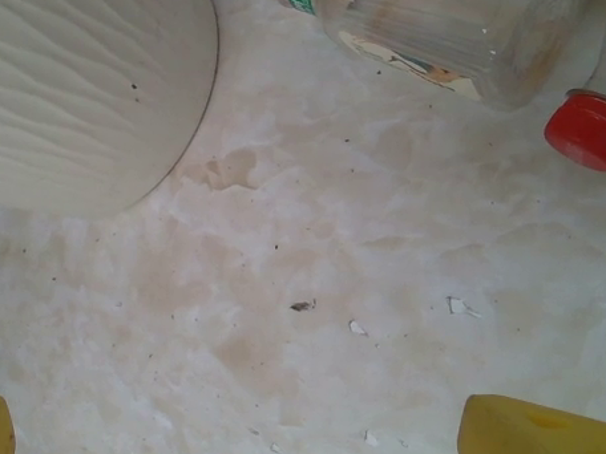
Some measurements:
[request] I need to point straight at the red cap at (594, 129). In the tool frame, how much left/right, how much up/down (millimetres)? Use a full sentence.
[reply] In the gripper frame, pointing the fingers straight at the red cap at (594, 129) calls for a shift of 132mm right and 22mm up.
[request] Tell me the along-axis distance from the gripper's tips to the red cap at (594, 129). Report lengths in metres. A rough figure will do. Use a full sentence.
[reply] To be level with the red cap at (594, 129), the gripper must still advance 0.12m.
